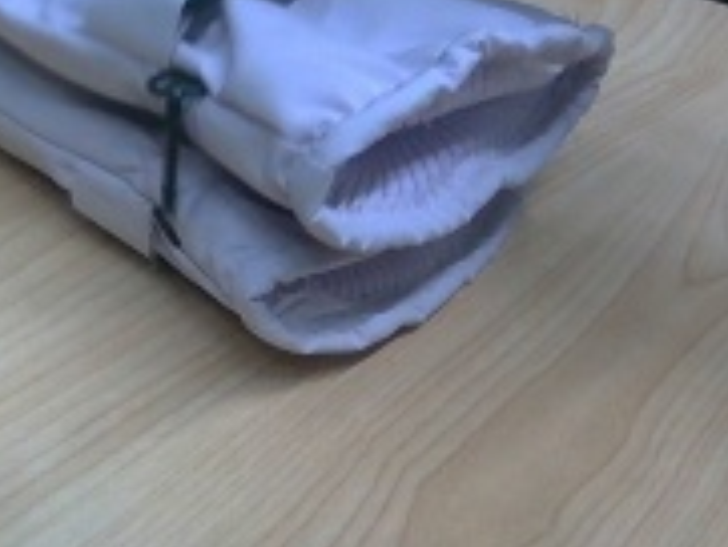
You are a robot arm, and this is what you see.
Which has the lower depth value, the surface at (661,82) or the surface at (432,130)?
surface at (432,130)

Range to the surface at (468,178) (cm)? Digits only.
20.2

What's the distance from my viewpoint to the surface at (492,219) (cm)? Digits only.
23.4

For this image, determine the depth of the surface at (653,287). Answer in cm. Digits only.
23.7

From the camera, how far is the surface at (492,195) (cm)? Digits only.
21.0

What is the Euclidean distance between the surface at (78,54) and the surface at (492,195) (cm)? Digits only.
10.1

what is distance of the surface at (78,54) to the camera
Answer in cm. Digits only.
19.0

